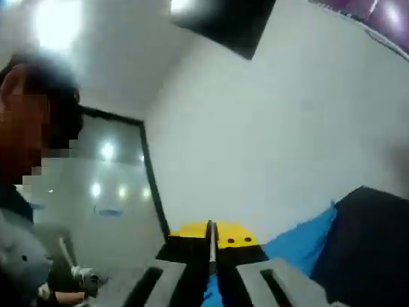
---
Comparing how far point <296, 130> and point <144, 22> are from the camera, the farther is point <144, 22>.
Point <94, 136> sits 49 inches from the camera.
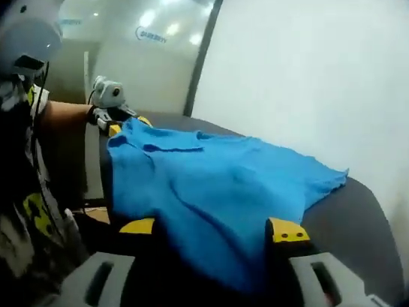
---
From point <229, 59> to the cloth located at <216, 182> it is 38 inches.
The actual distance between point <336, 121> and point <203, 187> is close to 25 inches.
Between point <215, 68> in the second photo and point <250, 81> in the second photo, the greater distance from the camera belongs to point <215, 68> in the second photo.
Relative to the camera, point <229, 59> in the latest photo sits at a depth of 36 inches.
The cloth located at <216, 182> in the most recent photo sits 8 inches from the camera.
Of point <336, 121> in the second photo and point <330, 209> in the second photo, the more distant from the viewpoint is point <336, 121> in the second photo.
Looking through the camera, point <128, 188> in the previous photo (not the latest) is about 48 inches away.
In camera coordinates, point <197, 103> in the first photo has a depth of 43 inches.
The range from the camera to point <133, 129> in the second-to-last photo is 67 inches.
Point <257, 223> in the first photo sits 28 inches from the camera.
